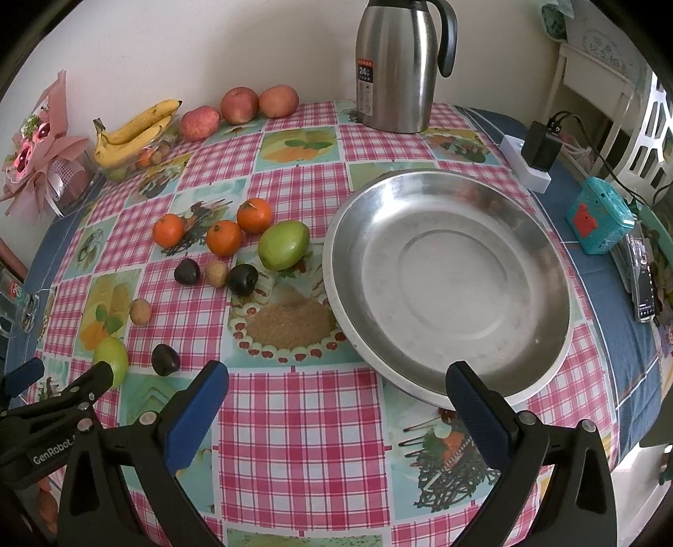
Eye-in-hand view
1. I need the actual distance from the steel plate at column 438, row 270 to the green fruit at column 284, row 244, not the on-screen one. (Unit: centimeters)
The distance is about 13.7 centimeters.
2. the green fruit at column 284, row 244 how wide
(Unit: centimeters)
roughly 4.7 centimeters
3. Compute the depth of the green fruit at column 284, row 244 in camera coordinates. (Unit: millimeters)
Its depth is about 205 millimeters.
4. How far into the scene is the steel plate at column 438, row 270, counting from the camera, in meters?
About 0.222 meters from the camera.
